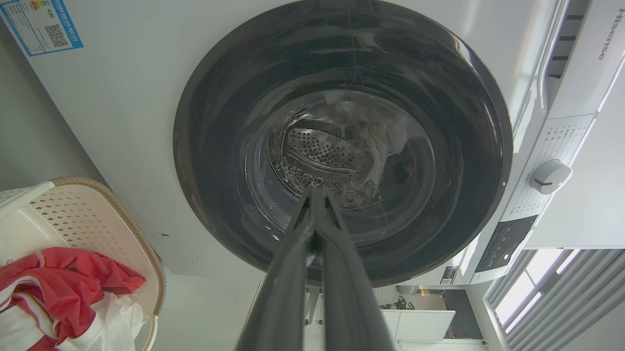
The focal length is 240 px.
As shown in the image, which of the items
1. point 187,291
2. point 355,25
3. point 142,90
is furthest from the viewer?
point 187,291

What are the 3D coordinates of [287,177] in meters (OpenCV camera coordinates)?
(-0.049, -0.015, 0.455)

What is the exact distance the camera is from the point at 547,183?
377mm

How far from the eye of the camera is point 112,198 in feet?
1.292

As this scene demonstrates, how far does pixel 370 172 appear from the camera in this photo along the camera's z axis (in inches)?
16.85

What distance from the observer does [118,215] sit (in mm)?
405

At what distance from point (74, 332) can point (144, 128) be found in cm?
33.7

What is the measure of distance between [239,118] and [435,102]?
0.912ft

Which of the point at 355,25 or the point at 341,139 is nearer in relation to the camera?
the point at 355,25

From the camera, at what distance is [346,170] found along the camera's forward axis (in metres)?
0.436

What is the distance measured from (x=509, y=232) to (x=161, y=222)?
78.0cm

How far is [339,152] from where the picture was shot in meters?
0.425

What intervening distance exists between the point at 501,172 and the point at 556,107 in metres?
0.131

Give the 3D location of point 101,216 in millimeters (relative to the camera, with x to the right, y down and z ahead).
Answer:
(-368, 54, 397)

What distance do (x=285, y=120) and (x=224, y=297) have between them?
37.40 inches

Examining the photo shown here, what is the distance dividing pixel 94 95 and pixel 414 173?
0.577 m

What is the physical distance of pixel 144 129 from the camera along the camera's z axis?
1.402 feet

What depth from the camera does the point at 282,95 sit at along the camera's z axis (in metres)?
0.343

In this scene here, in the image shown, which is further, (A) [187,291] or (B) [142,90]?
(A) [187,291]

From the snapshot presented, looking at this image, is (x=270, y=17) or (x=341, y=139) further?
(x=341, y=139)

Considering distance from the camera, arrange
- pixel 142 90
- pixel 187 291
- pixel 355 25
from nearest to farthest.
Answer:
pixel 355 25
pixel 142 90
pixel 187 291

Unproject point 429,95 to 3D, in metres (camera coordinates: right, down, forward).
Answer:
(0.154, -0.119, 0.311)

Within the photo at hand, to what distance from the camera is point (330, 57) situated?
0.303 meters
